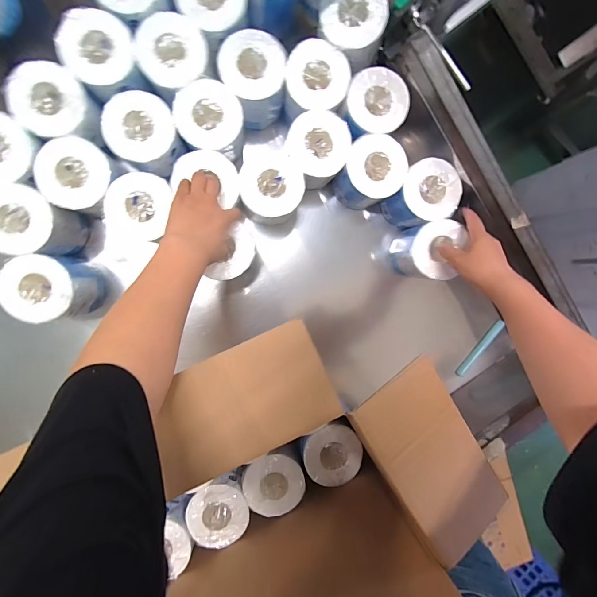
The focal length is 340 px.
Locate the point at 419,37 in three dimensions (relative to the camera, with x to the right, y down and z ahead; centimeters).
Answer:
(17.1, -36.8, 47.4)

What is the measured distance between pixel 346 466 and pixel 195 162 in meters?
0.523

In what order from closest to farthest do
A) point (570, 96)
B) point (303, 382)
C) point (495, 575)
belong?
point (303, 382) → point (495, 575) → point (570, 96)

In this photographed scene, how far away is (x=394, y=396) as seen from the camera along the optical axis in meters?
0.335

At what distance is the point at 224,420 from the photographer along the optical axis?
315 mm

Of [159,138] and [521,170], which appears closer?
[159,138]

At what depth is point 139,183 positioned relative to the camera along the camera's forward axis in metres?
0.480

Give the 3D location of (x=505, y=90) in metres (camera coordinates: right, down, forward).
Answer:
(0.966, -0.972, 1.568)

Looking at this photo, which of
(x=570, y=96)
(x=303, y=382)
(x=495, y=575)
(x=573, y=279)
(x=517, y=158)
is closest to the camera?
(x=303, y=382)

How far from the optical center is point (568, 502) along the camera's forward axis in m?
0.259

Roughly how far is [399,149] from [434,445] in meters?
0.425

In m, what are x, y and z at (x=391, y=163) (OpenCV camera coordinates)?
(0.145, -0.210, 0.522)

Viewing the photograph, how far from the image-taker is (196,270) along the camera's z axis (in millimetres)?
374

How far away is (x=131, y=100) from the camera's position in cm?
47.6

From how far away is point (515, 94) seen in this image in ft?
5.077

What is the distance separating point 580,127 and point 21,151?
1816 millimetres

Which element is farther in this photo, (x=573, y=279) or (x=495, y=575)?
(x=573, y=279)

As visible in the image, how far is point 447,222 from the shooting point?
1.786ft

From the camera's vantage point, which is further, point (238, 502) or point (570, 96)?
point (570, 96)

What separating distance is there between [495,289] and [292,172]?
12.69 inches

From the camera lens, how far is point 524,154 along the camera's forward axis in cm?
164.5

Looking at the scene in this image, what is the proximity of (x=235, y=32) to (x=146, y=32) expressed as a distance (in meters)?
0.123

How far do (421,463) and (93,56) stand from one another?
657mm
